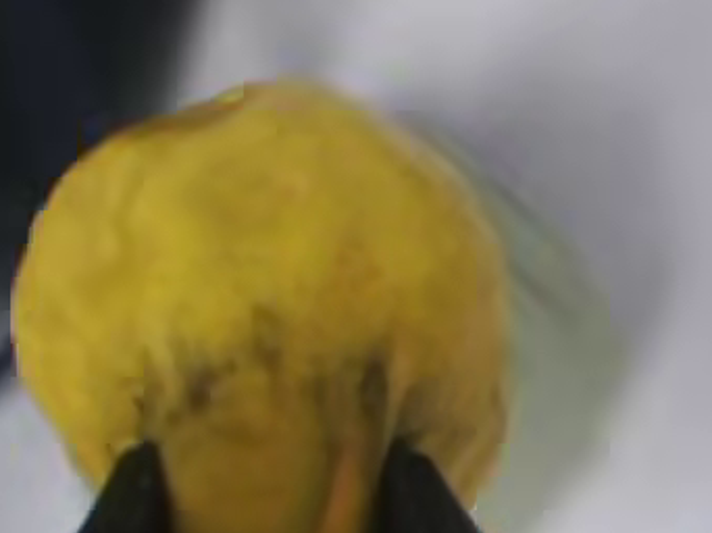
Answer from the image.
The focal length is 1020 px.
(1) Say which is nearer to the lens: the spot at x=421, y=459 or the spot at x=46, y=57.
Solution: the spot at x=421, y=459
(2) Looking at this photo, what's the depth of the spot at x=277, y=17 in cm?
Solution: 36.1 cm
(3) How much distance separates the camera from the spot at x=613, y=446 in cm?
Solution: 31.1 cm
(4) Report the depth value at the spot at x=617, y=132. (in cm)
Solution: 32.6 cm
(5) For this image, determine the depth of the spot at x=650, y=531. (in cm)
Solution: 30.6 cm
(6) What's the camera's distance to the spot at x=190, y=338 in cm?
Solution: 11.6 cm
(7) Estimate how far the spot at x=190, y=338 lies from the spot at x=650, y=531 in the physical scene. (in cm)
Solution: 22.7 cm
